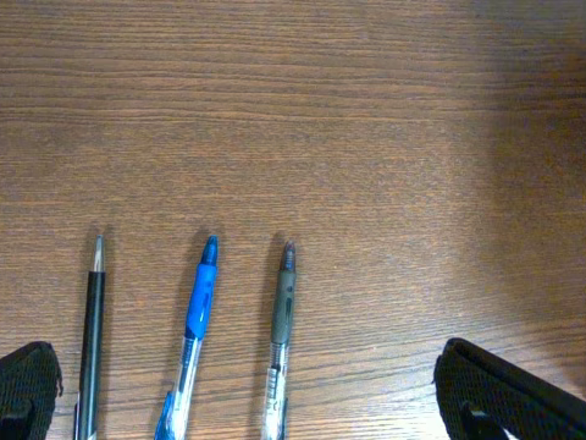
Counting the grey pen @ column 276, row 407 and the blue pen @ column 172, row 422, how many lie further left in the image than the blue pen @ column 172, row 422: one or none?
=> None
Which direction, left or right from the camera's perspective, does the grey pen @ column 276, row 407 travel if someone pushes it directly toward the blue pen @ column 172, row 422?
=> Left
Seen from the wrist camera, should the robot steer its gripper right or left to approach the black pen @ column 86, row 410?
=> Left
